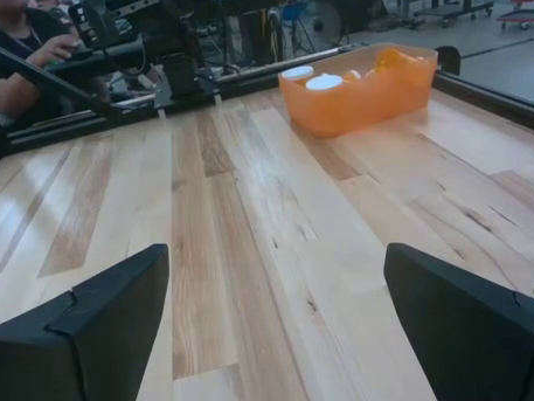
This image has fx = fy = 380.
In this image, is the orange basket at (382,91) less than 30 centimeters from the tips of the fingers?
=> no
